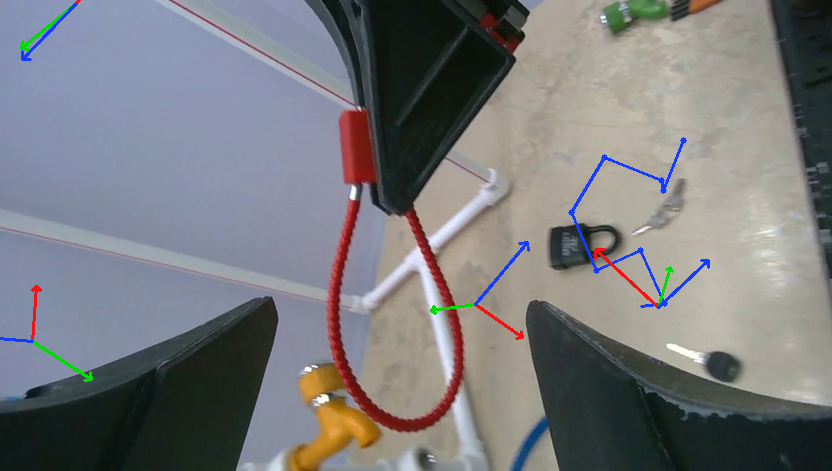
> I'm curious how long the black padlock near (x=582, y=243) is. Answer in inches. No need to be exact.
3
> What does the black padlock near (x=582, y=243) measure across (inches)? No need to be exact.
2
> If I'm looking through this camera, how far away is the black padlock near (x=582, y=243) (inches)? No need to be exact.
21
